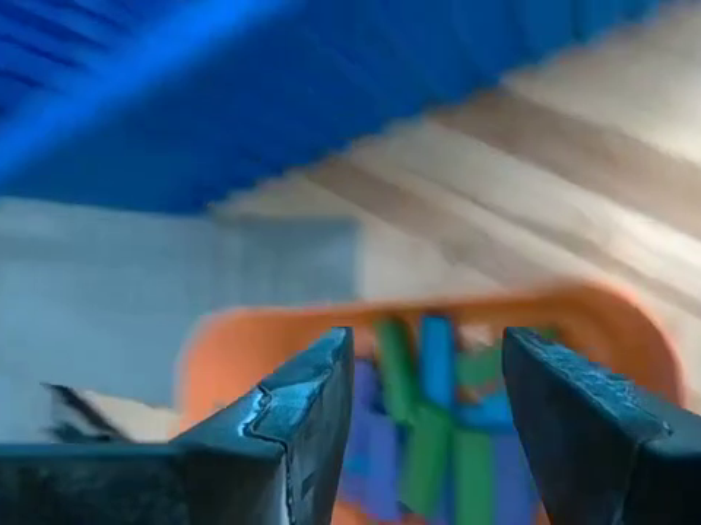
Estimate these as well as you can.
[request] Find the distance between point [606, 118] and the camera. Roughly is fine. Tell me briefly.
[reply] Point [606, 118] has a depth from the camera of 12in.
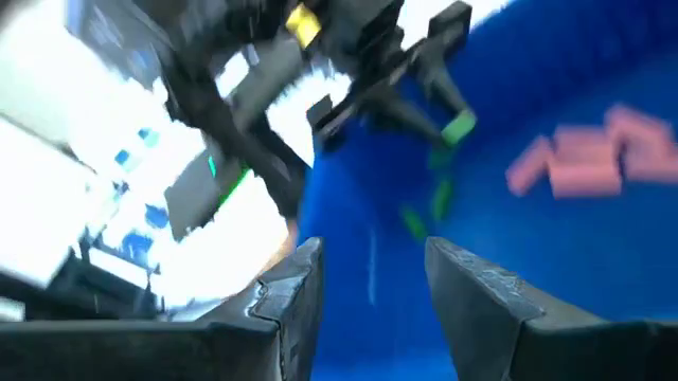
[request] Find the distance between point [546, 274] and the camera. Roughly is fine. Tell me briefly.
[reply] Point [546, 274] has a depth from the camera of 17in.
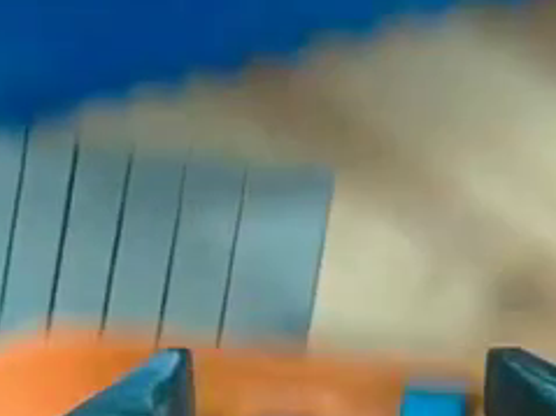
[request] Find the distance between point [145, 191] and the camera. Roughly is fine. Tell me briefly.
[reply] Point [145, 191] has a depth from the camera of 15in.
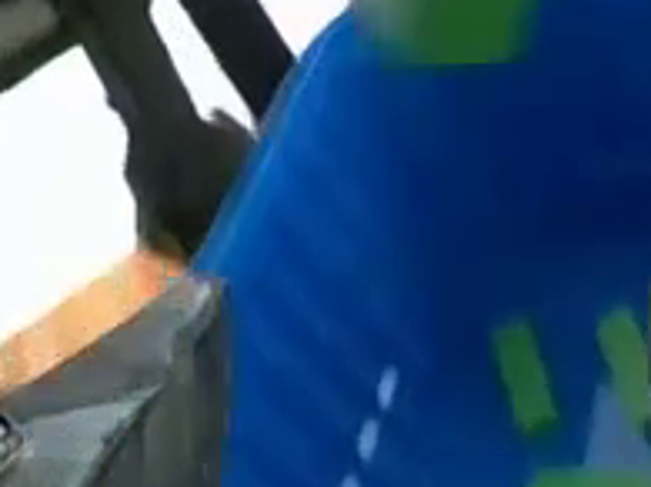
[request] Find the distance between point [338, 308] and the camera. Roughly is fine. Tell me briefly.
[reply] Point [338, 308] has a depth from the camera of 23in.
